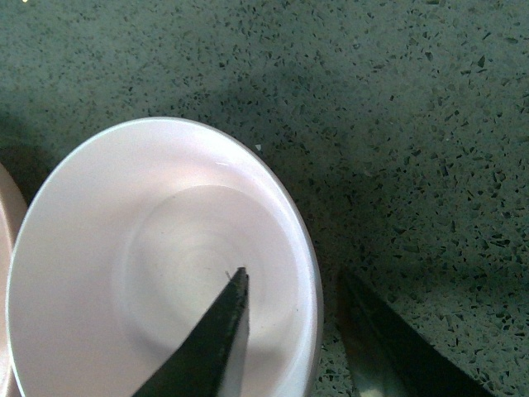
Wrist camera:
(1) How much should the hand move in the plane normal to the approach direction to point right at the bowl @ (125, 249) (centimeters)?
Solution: 7.3 left, 2.6 down
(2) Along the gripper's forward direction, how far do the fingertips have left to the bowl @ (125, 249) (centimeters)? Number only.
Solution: 4.5
